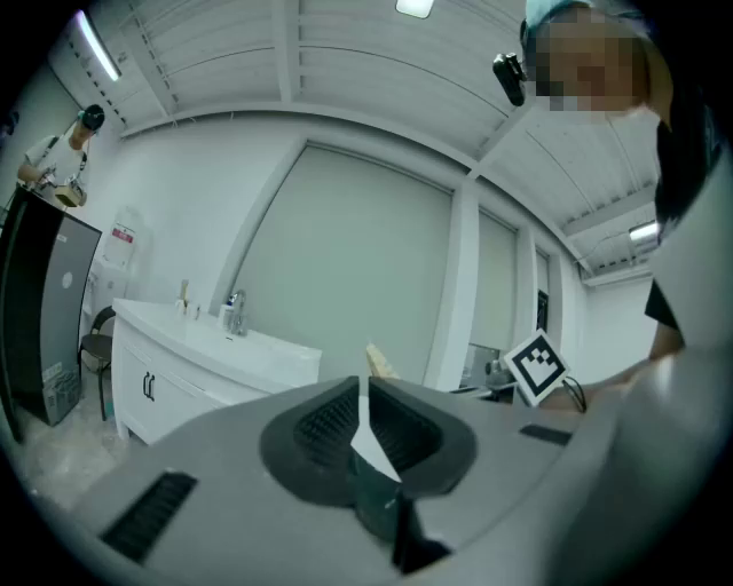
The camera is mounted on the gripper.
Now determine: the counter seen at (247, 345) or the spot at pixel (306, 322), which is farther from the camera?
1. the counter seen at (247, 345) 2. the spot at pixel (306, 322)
2.
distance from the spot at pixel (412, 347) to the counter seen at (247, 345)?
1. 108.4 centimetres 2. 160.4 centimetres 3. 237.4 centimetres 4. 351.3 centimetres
1.
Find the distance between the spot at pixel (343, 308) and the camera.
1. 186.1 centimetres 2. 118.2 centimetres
2.
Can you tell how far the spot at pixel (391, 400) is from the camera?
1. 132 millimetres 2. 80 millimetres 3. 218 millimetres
2.
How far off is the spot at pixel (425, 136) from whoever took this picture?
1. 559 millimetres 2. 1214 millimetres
2.
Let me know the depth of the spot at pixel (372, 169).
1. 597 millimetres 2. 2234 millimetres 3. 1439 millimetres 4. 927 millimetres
3.
